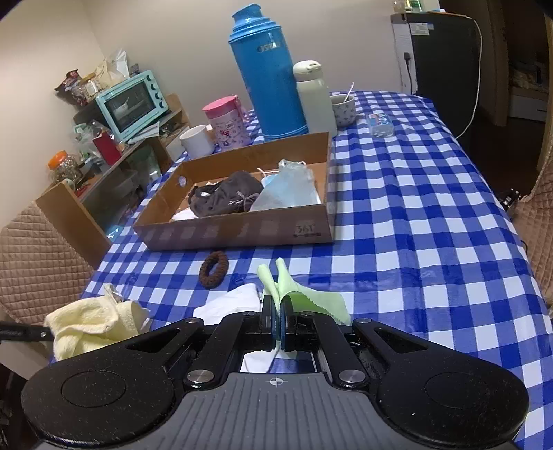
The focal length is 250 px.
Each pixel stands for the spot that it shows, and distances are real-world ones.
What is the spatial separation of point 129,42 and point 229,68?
693 mm

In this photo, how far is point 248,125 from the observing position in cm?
78.3

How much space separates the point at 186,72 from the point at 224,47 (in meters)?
0.27

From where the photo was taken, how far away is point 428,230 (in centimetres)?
30.6

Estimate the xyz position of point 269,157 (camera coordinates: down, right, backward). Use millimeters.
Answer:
(-164, -12, -500)

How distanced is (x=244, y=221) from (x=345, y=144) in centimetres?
32.1

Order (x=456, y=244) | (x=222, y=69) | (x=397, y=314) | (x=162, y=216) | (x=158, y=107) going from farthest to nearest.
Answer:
(x=158, y=107), (x=222, y=69), (x=162, y=216), (x=456, y=244), (x=397, y=314)

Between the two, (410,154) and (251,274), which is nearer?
(251,274)

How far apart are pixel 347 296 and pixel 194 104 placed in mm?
1457

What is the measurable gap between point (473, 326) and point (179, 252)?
1.450 ft

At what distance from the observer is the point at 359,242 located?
331 millimetres

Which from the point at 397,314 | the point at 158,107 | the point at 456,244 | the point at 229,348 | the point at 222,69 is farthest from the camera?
the point at 158,107

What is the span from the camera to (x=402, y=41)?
73.8cm

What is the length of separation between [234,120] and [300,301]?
59.9 centimetres

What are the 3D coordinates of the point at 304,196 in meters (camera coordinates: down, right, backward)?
(-0.065, 0.044, -0.384)

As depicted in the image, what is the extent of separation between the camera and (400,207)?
348mm

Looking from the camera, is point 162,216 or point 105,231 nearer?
point 162,216

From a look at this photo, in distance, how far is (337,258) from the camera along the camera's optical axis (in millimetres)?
324

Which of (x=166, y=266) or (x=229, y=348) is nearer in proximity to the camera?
(x=229, y=348)

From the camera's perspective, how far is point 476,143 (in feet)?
2.59

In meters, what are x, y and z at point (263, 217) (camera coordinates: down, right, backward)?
(-0.028, -0.015, -0.330)

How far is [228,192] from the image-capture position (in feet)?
1.30

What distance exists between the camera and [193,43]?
103.1 centimetres
